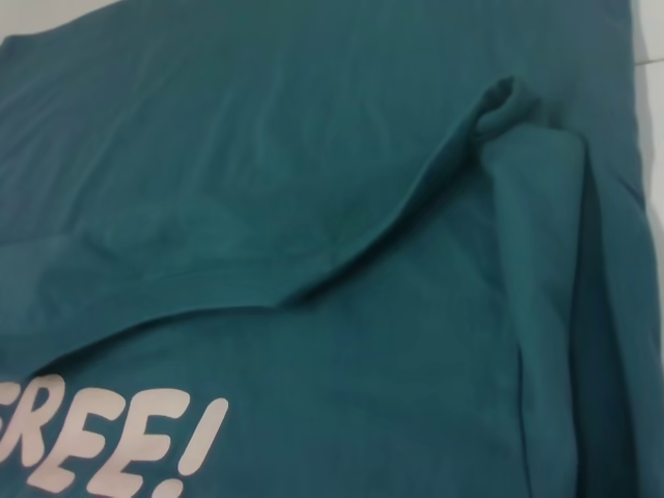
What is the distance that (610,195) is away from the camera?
26.1cm

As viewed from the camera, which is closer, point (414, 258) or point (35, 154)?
point (414, 258)

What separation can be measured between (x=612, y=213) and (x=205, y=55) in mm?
313

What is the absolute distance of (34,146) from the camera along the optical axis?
0.488 m

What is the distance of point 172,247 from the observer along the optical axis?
359 mm

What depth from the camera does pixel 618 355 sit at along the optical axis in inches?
9.01

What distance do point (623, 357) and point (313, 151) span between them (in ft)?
0.642

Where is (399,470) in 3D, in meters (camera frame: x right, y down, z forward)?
(0.023, 0.082, 0.235)

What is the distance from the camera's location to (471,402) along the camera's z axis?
0.238 metres

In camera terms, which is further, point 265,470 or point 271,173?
point 271,173

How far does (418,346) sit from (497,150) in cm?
9.6

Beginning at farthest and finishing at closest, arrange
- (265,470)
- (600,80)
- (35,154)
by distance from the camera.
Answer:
(35,154) → (600,80) → (265,470)

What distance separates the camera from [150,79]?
1.542 feet

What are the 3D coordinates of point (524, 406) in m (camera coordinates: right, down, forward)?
(0.067, 0.056, 0.229)

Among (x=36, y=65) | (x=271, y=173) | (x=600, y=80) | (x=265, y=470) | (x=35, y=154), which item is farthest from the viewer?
(x=36, y=65)

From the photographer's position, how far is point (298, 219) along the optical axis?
33.0 centimetres

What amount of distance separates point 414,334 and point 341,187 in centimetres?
10.0

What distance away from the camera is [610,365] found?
228 mm

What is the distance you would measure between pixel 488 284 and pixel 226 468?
0.442 feet

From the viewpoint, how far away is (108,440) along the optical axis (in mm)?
301

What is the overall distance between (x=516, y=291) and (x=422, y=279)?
4.2cm

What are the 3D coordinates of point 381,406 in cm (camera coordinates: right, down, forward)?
(1.7, 6.2, 25.3)

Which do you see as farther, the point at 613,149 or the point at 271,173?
the point at 271,173
